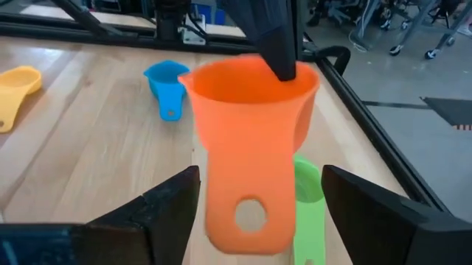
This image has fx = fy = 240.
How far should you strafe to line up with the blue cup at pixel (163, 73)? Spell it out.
Fourteen centimetres to the left

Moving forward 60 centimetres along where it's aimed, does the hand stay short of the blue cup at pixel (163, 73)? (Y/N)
N

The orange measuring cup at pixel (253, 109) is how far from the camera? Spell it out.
Eleven centimetres

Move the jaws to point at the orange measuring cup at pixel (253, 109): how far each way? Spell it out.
Zero centimetres to the left, three centimetres up

